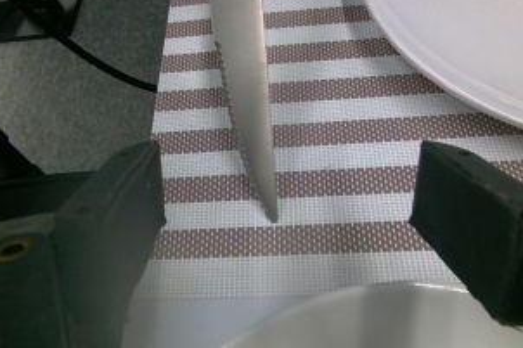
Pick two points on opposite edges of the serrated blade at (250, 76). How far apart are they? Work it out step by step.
Real size ≈ 1.7 cm
Edges: (224, 79), (267, 75)
Size in pixels = √((267 - 224)² + (79 - 75)²) = 43 px
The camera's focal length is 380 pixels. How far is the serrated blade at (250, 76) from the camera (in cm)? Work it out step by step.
Depth = focal length · real size / size in pixels = 380 · 1.7 / 43 = 15.0 cm
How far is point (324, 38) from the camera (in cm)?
18.7
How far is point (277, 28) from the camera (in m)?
0.194
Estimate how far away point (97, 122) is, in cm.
101.4
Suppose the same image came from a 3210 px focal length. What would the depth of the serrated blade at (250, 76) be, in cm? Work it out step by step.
Depth = focal length · real size / size in pixels = 3210 · 1.7 / 43 = 126.9 cm
